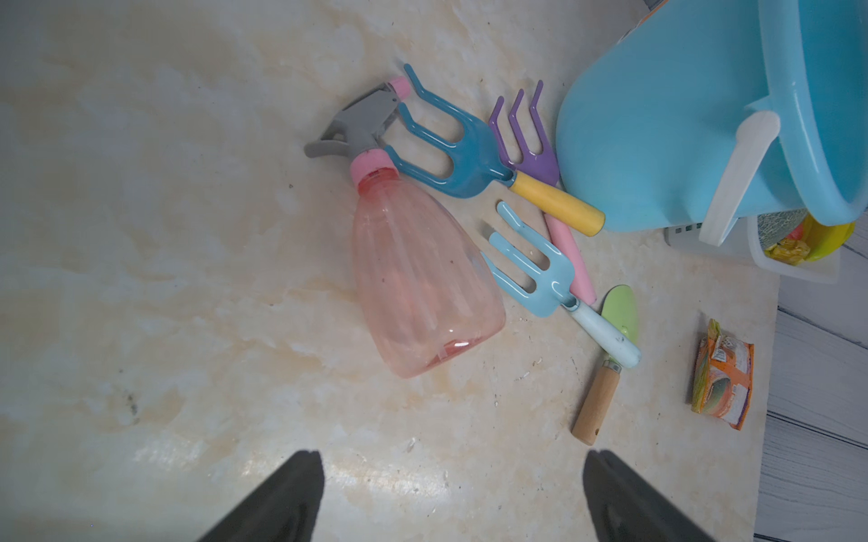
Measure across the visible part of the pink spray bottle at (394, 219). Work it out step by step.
Physical span ≈ 17.1 cm
Edge pixels: (346, 107), (454, 356)
Span in pixels = √((454 - 346)² + (356 - 107)²) = 271 px
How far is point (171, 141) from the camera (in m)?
0.174
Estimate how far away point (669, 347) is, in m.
0.423
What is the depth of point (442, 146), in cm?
25.1
